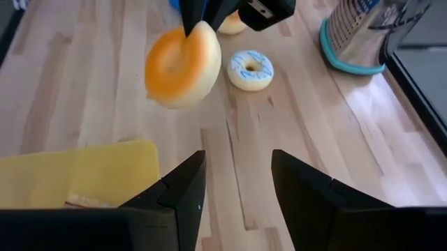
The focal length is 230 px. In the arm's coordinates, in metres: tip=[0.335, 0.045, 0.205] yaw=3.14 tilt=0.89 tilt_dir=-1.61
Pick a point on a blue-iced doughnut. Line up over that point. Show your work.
Blue-iced doughnut: pixel (251, 70)
Where the gripper would land: (222, 221)
Gap right in the picture: about 0.053 m
Gap up in the picture: about 0.251 m
Picture right, in the arm's axes = (cos(yaw), sin(yaw)) = (cos(3.14), sin(3.14)) = (-1.000, 0.002)
Picture up, in the arm's axes = (-sin(yaw), cos(yaw)) = (-0.002, -1.000)
Move = gap right * picture right + gap up * picture up = 0.053 * (-1.000, 0.002) + 0.251 * (-0.002, -1.000) = (-0.054, -0.251) m
Target = tip + move = (0.335, 0.045) + (-0.054, -0.251) = (0.281, -0.206) m
Length of the move = sqrt((-0.054)^2 + (-0.251)^2) = 0.257 m
Lined up before moving (within 0.02 m)? 0.257 >= 0.02, so no
